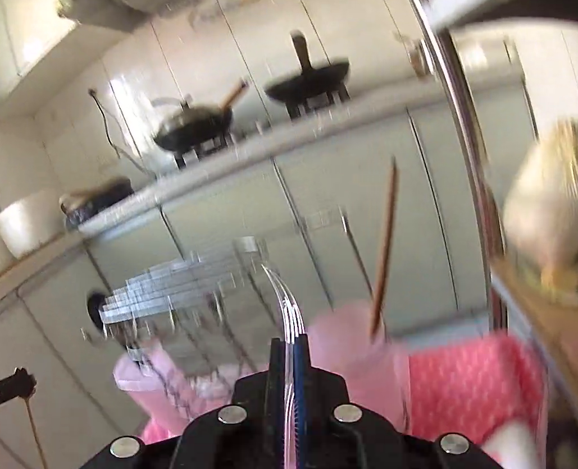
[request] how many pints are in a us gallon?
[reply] there are 8 pints in a us gallon.
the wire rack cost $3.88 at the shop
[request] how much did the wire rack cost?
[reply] the wire rack cost $3.88.
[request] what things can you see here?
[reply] pans, a metal rack, pink containers, a wooden stick, a metal pole, pink patterned cloth
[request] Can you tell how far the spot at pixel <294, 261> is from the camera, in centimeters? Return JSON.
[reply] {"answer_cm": 104.5}
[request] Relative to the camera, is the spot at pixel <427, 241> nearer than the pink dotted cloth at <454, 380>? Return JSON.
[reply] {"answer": false}
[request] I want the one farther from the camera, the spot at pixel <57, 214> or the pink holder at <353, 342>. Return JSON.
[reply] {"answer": "spot at pixel <57, 214>"}
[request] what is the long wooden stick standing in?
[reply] it's standing in a pink container.
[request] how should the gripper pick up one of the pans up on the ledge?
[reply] grip it firmly by the handle and lift it slowly, keeping it level.
